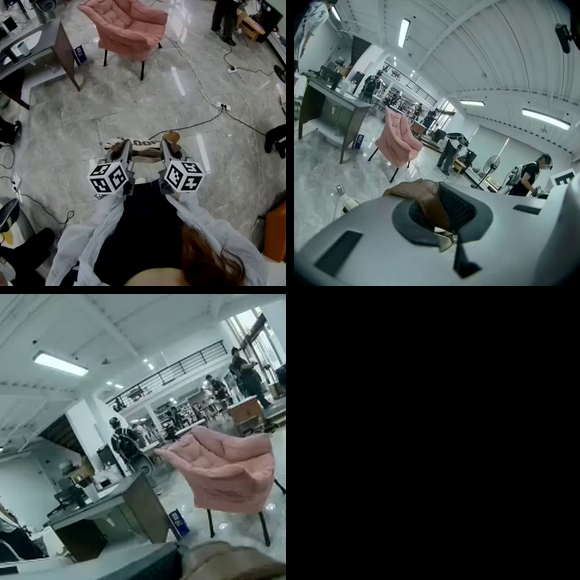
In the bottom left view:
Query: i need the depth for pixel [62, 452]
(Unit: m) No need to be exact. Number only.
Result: 6.0
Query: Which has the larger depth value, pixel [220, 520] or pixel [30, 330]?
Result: pixel [30, 330]
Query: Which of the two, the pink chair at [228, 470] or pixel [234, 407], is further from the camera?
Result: pixel [234, 407]
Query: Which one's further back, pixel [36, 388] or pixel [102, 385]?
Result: pixel [102, 385]
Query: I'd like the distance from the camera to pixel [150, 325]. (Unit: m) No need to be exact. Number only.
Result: 3.2
